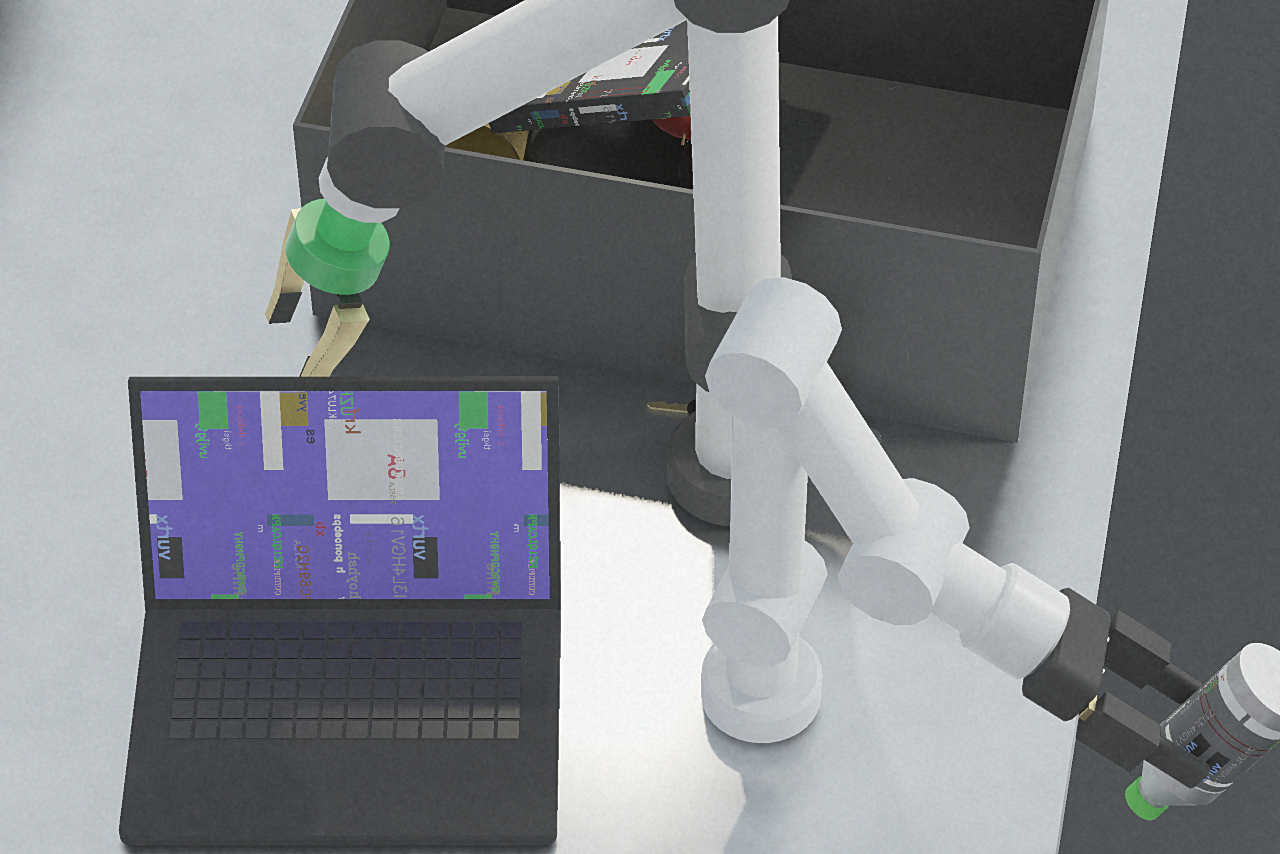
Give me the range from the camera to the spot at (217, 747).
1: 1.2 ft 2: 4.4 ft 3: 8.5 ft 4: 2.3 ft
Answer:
3
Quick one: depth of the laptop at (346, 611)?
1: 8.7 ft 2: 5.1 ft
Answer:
1
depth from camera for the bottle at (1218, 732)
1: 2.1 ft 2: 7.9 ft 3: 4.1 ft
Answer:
2
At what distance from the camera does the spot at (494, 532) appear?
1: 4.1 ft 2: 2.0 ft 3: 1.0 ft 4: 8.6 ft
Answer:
4
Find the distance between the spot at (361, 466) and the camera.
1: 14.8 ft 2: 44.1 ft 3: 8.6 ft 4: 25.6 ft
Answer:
3
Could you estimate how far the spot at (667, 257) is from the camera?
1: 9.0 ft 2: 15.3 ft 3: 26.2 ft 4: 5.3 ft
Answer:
1
